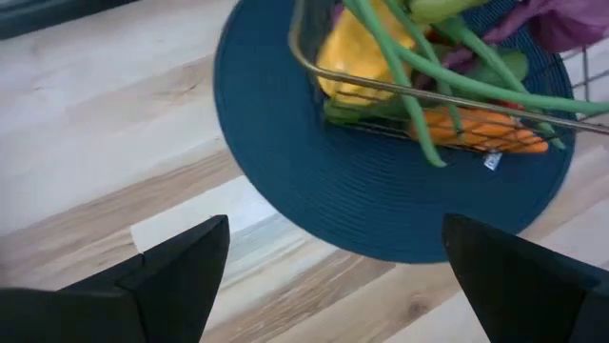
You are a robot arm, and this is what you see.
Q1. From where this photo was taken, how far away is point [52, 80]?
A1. roughly 28.8 cm

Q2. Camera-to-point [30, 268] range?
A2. roughly 23.8 cm

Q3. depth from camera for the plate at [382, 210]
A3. roughly 27.6 cm

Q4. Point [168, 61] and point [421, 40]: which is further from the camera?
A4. point [168, 61]

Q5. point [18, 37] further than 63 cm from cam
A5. no

